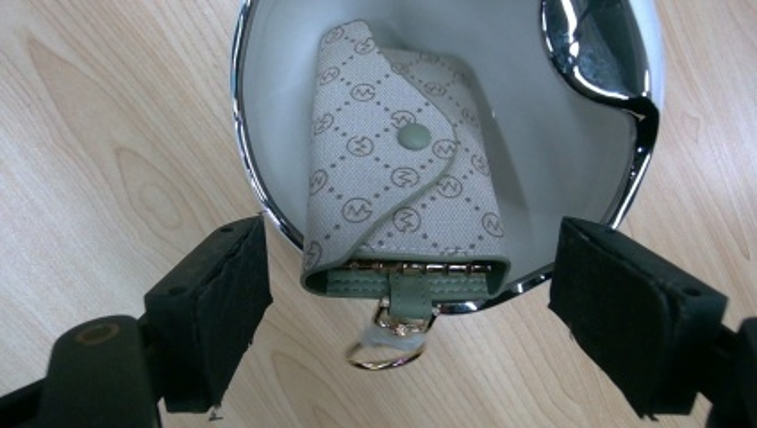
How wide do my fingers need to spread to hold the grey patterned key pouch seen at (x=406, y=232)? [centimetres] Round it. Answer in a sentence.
A gripper closing on the grey patterned key pouch seen at (x=406, y=232) needs an opening of about 6 centimetres.

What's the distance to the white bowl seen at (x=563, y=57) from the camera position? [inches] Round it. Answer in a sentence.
The estimated depth of the white bowl seen at (x=563, y=57) from the camera is 4 inches.

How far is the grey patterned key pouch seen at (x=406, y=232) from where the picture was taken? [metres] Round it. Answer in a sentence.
The estimated depth of the grey patterned key pouch seen at (x=406, y=232) from the camera is 0.11 metres.

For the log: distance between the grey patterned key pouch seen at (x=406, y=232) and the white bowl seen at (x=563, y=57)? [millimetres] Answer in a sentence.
The actual distance between the grey patterned key pouch seen at (x=406, y=232) and the white bowl seen at (x=563, y=57) is close to 60 millimetres.

